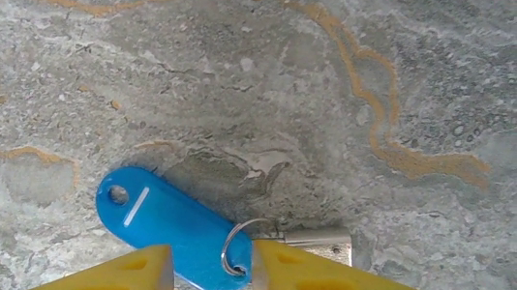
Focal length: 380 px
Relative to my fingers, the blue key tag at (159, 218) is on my left.
